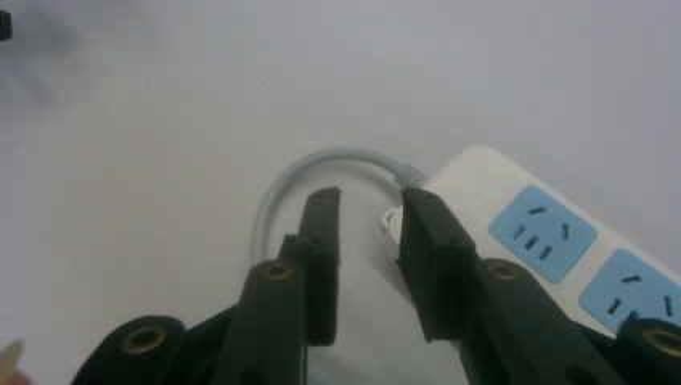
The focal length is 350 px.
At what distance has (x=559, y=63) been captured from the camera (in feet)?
0.760

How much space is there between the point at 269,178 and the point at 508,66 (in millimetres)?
175

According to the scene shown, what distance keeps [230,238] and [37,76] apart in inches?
8.42

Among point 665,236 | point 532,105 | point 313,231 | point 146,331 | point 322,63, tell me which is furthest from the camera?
point 322,63

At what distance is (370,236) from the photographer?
0.183 meters

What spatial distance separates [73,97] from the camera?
247 millimetres

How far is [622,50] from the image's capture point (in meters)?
0.234

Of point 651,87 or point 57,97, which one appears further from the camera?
point 57,97

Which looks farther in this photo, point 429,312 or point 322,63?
point 322,63

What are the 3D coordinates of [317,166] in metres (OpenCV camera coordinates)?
(-0.013, -0.015, 0.205)

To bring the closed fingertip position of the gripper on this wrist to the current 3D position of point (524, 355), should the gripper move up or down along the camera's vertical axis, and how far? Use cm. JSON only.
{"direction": "down", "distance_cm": 1.7}

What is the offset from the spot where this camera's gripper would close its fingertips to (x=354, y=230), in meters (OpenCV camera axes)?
(-0.001, 0.014, 0.073)

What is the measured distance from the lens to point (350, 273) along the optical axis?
0.174 meters

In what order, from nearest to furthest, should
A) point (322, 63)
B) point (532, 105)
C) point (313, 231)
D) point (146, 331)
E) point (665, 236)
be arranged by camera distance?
point (146, 331) < point (313, 231) < point (665, 236) < point (532, 105) < point (322, 63)

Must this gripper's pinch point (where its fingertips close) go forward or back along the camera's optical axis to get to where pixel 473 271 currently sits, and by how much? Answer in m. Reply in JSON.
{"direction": "back", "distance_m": 0.040}

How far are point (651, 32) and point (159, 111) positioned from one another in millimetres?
340

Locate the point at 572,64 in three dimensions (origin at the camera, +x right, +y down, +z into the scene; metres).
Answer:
(0.155, -0.085, 0.230)

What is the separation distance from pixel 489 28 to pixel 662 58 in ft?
0.362

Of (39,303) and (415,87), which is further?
(415,87)

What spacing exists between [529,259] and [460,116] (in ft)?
0.348

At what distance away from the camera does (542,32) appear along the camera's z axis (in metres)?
0.246

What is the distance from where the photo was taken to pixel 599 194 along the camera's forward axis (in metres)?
0.186

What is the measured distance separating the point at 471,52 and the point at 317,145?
0.424 ft

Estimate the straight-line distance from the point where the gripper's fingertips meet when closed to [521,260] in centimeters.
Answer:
7.4

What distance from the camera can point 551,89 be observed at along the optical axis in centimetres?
22.2

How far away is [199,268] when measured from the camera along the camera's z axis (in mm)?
180

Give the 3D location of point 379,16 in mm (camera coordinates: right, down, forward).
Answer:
(31, -134, 266)
